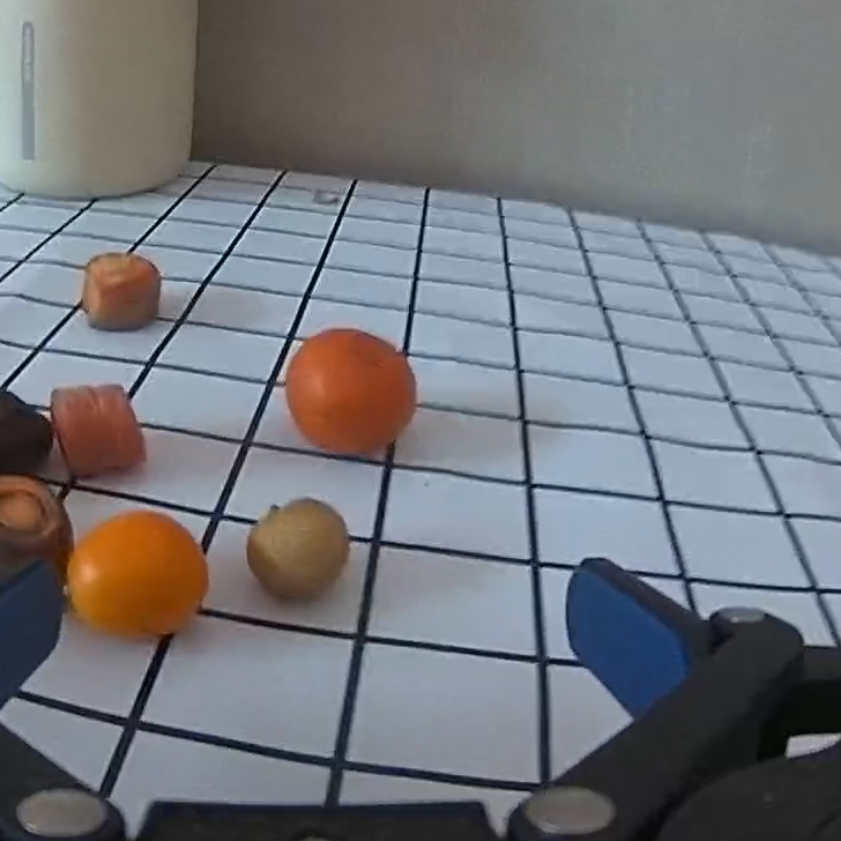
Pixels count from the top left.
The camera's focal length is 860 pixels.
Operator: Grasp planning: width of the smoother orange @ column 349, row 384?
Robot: 4 cm.
